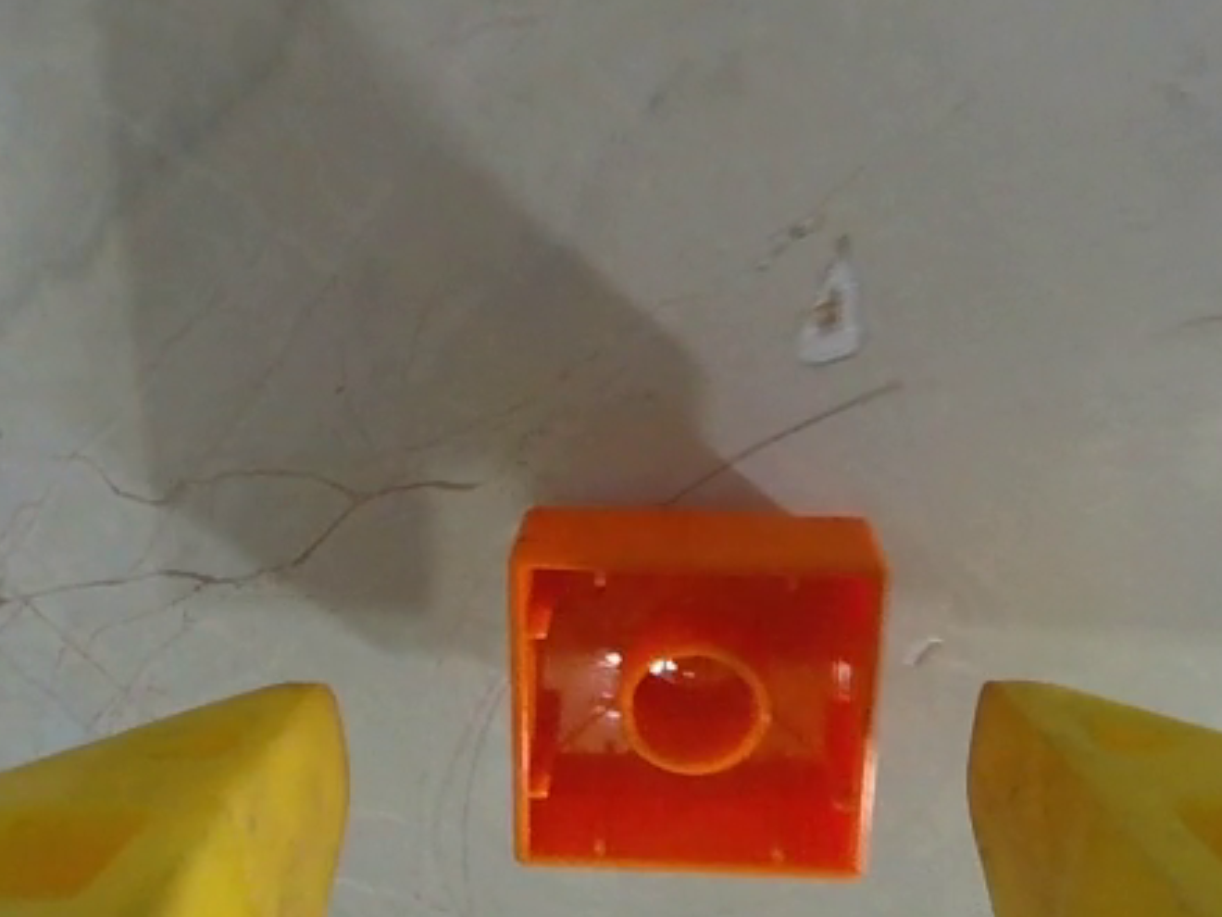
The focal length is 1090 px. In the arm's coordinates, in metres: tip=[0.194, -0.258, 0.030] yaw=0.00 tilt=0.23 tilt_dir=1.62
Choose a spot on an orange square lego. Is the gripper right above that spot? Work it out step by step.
Orange square lego: pixel (695, 696)
Spot straight below the gripper: (654, 710)
Error right in the image ≈ 0.004 m
Error up in the image ≈ 0.001 m
Image right, in the arm's axes = (cos(yaw), sin(yaw)) = (cos(0.00), sin(0.00)) = (1.000, 0.000)
Image up, in the arm's axes = (-sin(yaw), cos(yaw)) = (0.000, 1.000)
Move = error right × image right + error up × image up = 0.004 × (1.000, 0.000) + 0.001 × (0.000, 1.000) = (0.004, 0.001) m
Target = tip + move = (0.194, -0.258) + (0.004, 0.001) = (0.198, -0.257) m
Distance to move = √(0.004² + 0.001²) = 0.004 m
Lined up (within 0.02 m)? 0.004 < 0.02, so yes
